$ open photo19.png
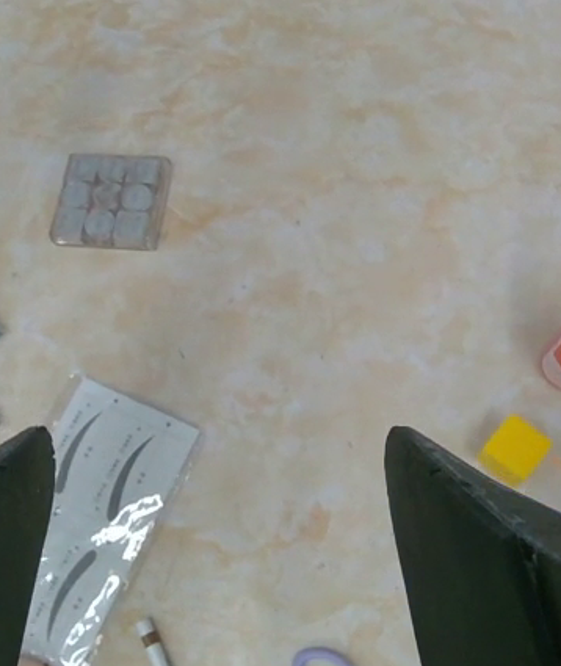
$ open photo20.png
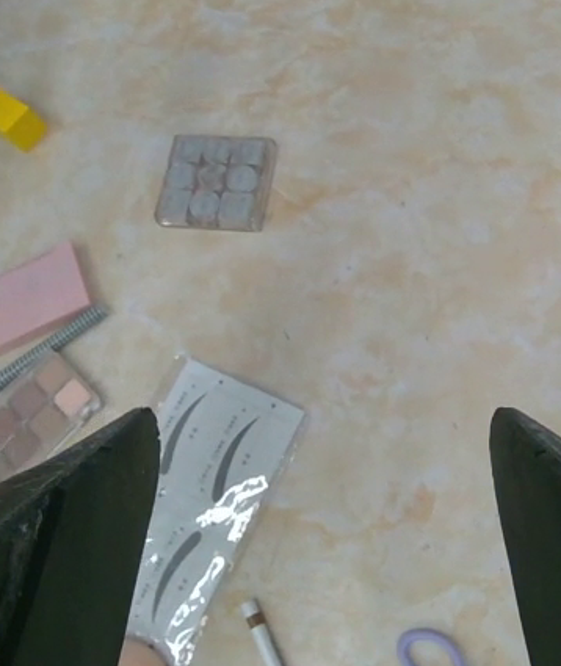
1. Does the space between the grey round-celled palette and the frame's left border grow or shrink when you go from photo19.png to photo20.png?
grow
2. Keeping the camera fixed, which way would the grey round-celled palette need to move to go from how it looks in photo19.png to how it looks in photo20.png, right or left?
right
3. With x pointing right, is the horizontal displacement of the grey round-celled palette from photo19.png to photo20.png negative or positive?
positive
